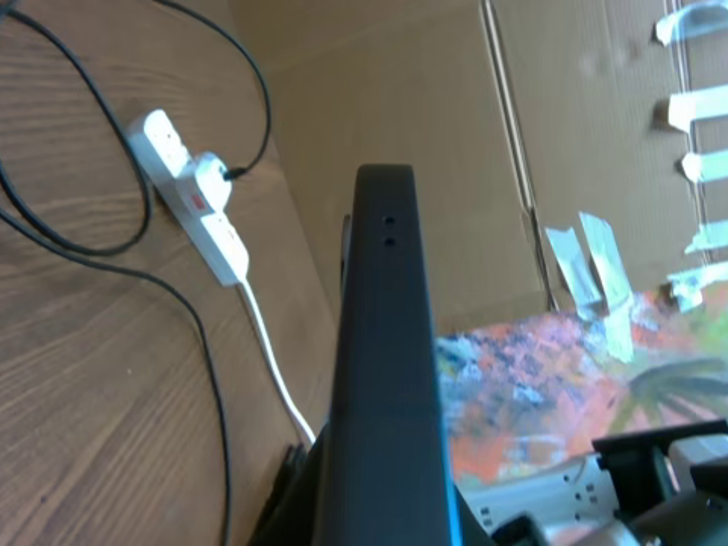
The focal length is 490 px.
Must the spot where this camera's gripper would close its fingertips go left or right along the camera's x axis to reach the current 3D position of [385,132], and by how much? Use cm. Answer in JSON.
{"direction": "right", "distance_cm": 3.9}

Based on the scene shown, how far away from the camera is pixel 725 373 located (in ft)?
3.295

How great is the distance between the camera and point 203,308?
21.11 inches

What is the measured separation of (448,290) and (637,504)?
59.1cm

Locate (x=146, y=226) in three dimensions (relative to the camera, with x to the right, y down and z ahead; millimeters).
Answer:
(-203, -43, 467)

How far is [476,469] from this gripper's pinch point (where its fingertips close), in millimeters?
1143

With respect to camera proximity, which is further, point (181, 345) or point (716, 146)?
point (716, 146)

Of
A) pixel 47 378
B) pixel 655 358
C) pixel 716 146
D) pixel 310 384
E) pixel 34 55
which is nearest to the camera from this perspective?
pixel 47 378

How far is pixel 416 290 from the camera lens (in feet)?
0.293

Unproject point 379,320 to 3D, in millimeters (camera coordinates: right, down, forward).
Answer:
(3, 8, 84)

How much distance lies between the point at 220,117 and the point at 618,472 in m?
0.664

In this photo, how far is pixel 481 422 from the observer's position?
1087 millimetres

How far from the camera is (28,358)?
12.29 inches

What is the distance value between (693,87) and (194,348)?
0.932 metres

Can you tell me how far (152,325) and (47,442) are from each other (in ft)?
0.472

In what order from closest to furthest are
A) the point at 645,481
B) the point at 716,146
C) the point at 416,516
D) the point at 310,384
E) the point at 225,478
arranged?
1. the point at 416,516
2. the point at 645,481
3. the point at 225,478
4. the point at 310,384
5. the point at 716,146

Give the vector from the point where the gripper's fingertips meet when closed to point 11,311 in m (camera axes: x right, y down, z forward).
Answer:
(-0.220, -0.010, 0.215)

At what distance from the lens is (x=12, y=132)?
346mm

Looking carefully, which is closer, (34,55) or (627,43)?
(34,55)

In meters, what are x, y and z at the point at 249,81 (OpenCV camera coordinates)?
(-0.206, -0.346, 0.894)

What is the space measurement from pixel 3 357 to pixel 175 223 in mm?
250

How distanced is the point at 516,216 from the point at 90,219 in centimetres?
75.3

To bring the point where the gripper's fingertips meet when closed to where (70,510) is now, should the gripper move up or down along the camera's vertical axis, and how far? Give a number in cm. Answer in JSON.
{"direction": "down", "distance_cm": 11.5}

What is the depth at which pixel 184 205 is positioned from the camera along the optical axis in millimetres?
516

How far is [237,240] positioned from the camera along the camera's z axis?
0.599 meters

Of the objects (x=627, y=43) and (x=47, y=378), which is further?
(x=627, y=43)

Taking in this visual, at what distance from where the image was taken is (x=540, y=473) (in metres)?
0.486
